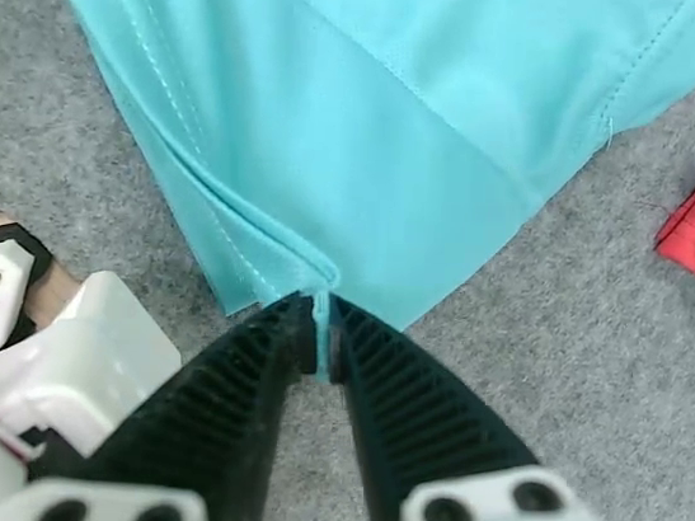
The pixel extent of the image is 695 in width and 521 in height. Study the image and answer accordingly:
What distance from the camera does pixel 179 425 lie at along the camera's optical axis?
9.3cm

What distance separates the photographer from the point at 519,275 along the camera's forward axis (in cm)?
24.9

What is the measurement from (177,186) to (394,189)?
75 millimetres

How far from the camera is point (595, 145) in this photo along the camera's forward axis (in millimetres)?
221

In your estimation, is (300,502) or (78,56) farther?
(300,502)

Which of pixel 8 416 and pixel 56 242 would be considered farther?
pixel 56 242

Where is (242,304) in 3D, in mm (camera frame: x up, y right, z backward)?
(-16, -38, -209)

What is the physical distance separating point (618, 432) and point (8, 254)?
28.8 centimetres

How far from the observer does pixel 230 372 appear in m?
0.106

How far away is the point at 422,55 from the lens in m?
0.196

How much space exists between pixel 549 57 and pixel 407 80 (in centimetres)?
5.4

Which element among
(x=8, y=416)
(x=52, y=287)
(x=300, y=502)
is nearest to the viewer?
(x=8, y=416)

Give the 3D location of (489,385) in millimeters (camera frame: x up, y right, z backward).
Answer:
(-57, 65, -265)

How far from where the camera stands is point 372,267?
0.705 feet

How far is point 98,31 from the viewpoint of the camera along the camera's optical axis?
16.7 cm

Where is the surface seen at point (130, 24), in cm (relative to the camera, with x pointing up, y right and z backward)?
(6.9, -6.4, -16.8)

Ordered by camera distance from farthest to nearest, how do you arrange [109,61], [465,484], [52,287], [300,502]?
[300,502] → [52,287] → [109,61] → [465,484]

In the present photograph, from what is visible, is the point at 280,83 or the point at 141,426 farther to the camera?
the point at 280,83

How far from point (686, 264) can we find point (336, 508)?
7.53 inches

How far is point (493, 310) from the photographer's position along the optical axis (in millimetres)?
251

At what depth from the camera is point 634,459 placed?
0.314m

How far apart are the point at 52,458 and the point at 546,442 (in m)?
0.244

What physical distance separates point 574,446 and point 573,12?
20.8 cm
